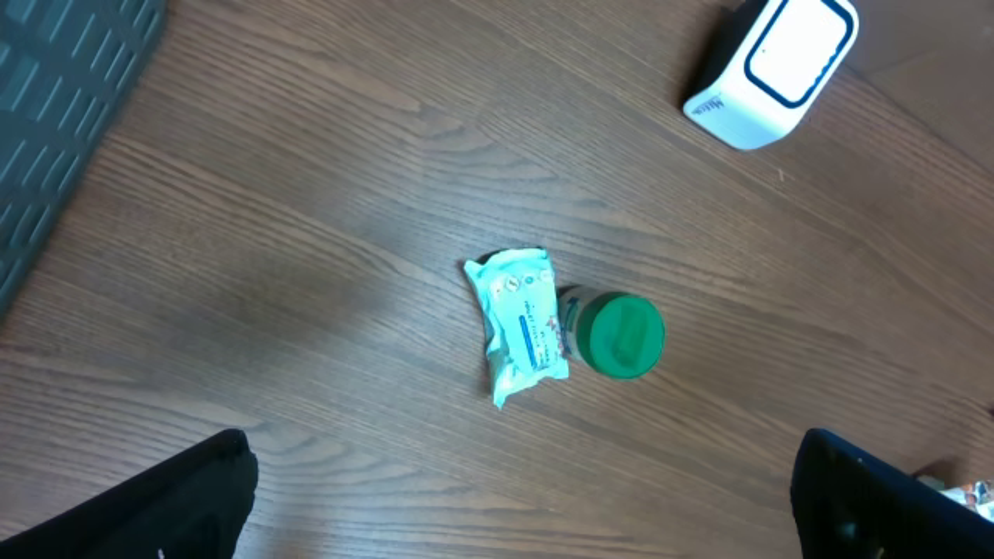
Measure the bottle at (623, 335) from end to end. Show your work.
True size ≈ 8.1 cm
Edges: (561, 326), (663, 341)
Size in pixels = sqrt((663 - 561)^2 + (341 - 326)^2) = 103 px
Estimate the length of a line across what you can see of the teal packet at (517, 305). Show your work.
True size ≈ 11.6 cm
Edges: (505, 250), (534, 384)
Size in pixels = sqrt((534 - 505)^2 + (384 - 250)^2) = 137 px
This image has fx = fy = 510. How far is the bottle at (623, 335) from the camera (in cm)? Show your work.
Depth = focal length * true size / size in pixels = 510 * 8.1 / 103 = 40.1 cm
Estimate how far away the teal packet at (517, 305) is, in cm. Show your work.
Depth = focal length * true size / size in pixels = 510 * 11.6 / 137 = 43.2 cm
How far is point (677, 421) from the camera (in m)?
0.502
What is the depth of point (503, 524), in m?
0.457
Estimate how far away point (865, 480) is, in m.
0.072
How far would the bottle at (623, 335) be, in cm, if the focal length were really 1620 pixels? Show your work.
Depth = focal length * true size / size in pixels = 1620 * 8.1 / 103 = 127.4 cm
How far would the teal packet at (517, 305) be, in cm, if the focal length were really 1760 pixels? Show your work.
Depth = focal length * true size / size in pixels = 1760 * 11.6 / 137 = 149.0 cm
